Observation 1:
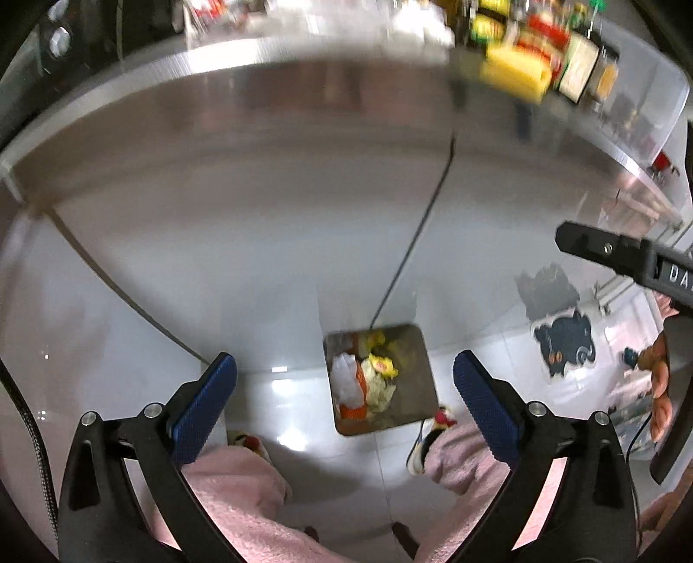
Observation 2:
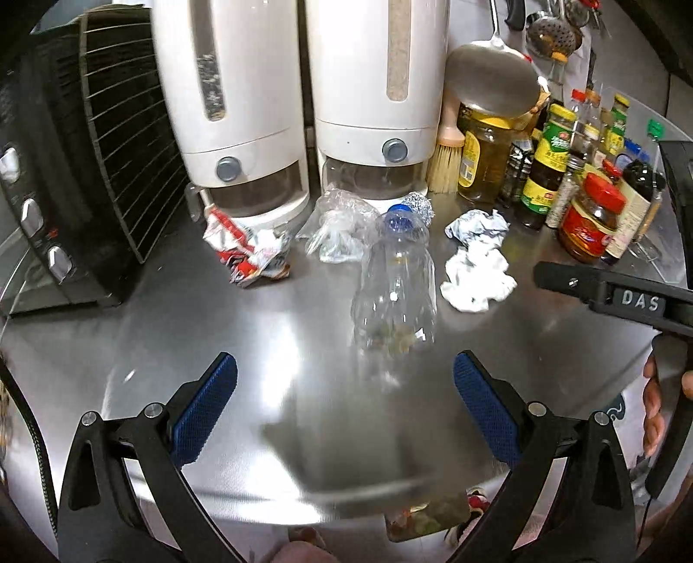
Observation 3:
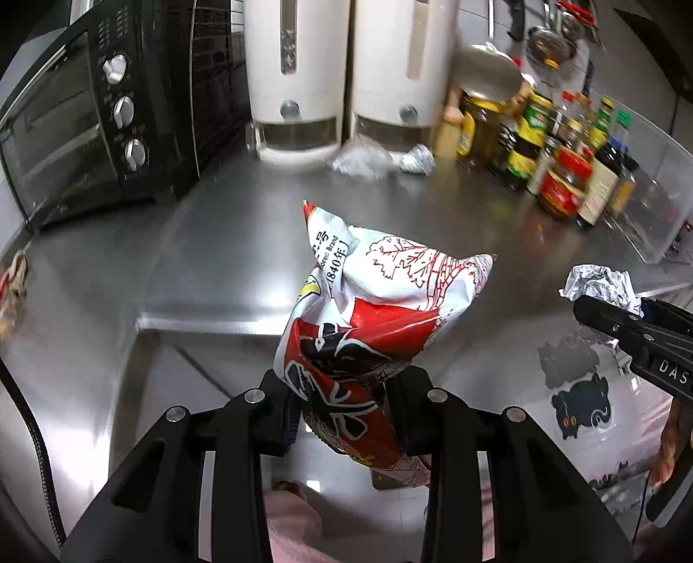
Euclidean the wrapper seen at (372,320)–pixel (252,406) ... 2 inches
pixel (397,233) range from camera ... 11 inches
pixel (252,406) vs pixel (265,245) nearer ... pixel (252,406)
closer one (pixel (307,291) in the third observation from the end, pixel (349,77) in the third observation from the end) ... pixel (349,77) in the third observation from the end
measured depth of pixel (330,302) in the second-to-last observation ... 9 inches
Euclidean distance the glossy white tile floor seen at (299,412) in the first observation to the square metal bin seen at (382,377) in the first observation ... 13 inches
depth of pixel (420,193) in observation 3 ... 14 inches
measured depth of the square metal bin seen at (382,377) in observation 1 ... 21 inches
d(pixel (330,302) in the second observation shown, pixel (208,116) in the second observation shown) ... 8 inches
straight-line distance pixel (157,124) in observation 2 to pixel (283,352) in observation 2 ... 15 inches
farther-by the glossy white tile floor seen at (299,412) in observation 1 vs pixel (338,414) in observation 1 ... 12 inches
